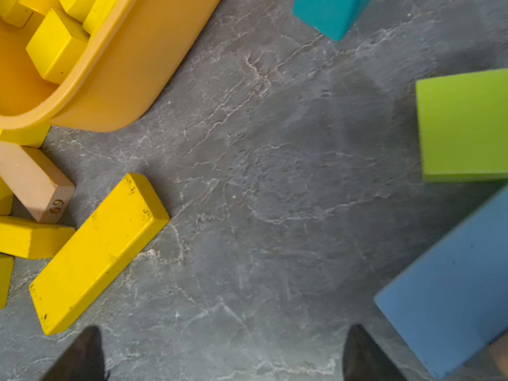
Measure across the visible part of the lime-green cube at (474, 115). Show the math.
Physical span: about 3.1 cm
Endpoints: (470, 73), (482, 180)
Span in the image = sqrt((482 - 470)^2 + (180 - 73)^2) = 108 px
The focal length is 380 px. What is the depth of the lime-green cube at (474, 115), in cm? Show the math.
Distance = focal length * physical span / span in the image = 380 * 3.1 / 108 = 10.9 cm
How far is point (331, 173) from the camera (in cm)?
16.4
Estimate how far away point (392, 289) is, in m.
0.132
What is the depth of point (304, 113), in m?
0.175
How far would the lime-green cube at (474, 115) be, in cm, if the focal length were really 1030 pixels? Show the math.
Distance = focal length * physical span / span in the image = 1030 * 3.1 / 108 = 29.6 cm
